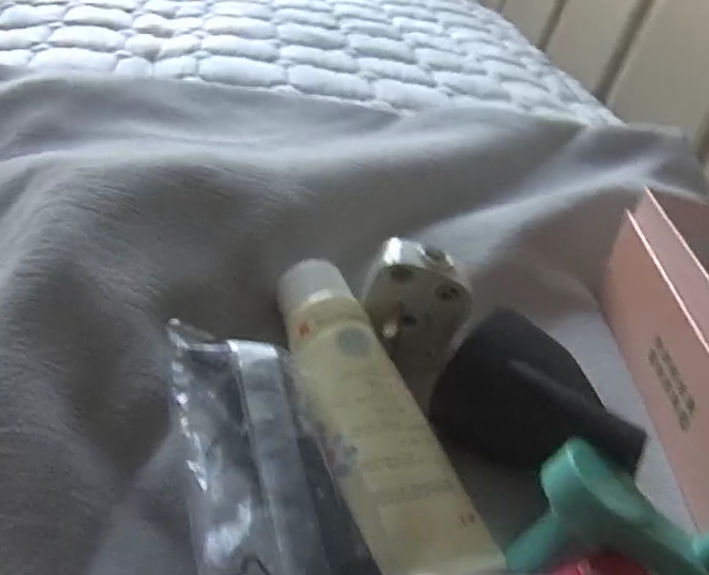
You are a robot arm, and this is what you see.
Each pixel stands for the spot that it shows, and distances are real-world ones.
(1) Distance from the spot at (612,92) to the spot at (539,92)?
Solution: 9.3 centimeters
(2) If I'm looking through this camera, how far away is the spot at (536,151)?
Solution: 46.2 centimeters
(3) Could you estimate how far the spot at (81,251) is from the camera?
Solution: 23.2 centimeters
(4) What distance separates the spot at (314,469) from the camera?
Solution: 19.8 centimeters
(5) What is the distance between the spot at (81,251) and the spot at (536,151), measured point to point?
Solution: 32.0 centimeters
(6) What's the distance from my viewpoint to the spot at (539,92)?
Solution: 69.0 centimeters
